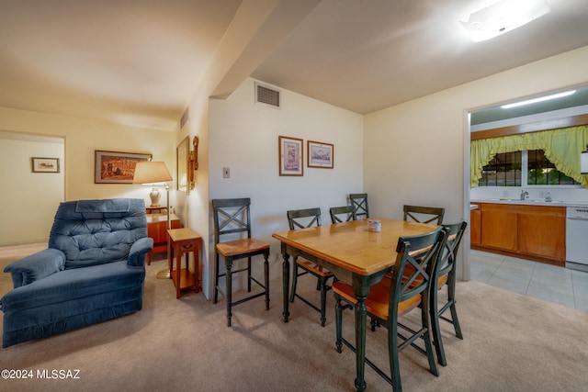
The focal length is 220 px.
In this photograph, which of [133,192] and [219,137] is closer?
[219,137]

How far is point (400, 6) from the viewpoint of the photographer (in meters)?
1.50

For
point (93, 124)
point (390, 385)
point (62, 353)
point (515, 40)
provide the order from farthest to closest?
point (93, 124), point (515, 40), point (62, 353), point (390, 385)

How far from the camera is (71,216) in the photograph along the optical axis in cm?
231

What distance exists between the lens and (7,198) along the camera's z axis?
13.8ft

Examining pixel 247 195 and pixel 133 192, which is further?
pixel 133 192

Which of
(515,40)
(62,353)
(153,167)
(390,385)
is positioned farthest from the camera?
(153,167)

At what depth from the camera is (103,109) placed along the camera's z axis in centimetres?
337

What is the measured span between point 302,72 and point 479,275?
3.41 metres

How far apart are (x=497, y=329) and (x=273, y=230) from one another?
228cm

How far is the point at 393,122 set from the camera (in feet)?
11.1

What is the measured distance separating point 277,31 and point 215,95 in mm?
1101

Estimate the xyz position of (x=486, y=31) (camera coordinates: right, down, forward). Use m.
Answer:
(1.49, -1.27, 1.67)

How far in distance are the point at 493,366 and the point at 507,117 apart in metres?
4.35

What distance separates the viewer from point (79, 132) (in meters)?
3.73

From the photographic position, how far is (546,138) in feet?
11.7

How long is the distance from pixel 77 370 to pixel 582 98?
20.4 ft

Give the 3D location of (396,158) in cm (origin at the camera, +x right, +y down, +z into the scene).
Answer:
(160, -59, 336)

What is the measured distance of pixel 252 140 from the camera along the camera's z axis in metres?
2.53

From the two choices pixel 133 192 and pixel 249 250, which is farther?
pixel 133 192

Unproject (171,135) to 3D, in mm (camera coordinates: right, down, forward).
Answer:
(-2624, -1297, 4605)

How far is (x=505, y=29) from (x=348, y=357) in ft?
8.86

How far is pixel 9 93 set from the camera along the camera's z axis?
2.73 metres
